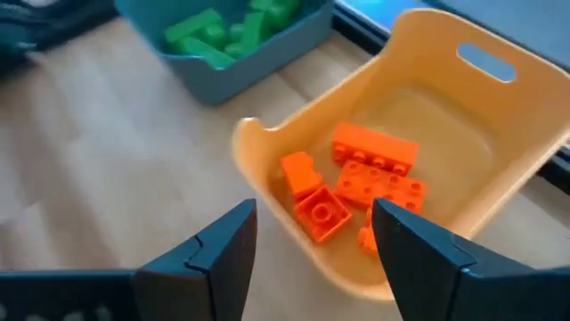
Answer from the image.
(1) From this vantage point, how far off is the point at (460, 75)? (Unit: centimetres) Roughly is fine.
Solution: roughly 24 cm
(2) For this image, determine the depth of the point at (242, 49). (Unit: centimetres) Roughly is fine.
Solution: roughly 30 cm
(3) From where this photo was taken, how far away is the point at (400, 23)? (Unit: centimetres) Roughly is fine.
Solution: roughly 23 cm
(4) Work out how far the point at (138, 255) is from the camera's viewpoint. (Unit: centimetres) Roughly is fine.
Solution: roughly 24 cm
